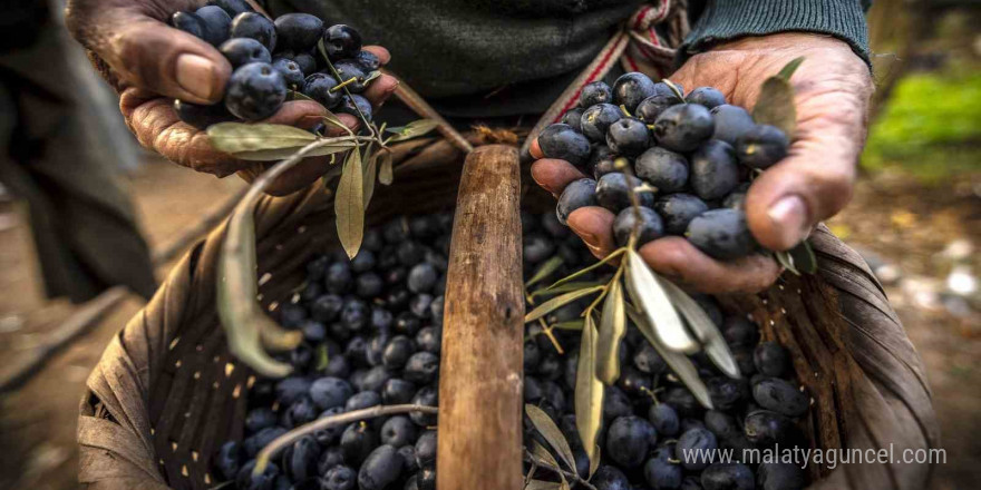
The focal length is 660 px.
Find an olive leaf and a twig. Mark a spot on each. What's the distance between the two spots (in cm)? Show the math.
Olive leaf: pixel (589, 392), depth: about 31.6 cm
Twig: pixel (332, 423), depth: about 31.9 cm
Difference across the image: about 12.4 cm
Depth difference = 31.9 - 31.6 = 0.3 cm
Straight-line distance = sqrt(difference across the image^2 + depth difference^2) = sqrt(12.4^2 + 0.3^2) = 12.4 cm
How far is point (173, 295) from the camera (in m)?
0.447
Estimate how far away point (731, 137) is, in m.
0.326
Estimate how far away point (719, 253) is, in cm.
30.6
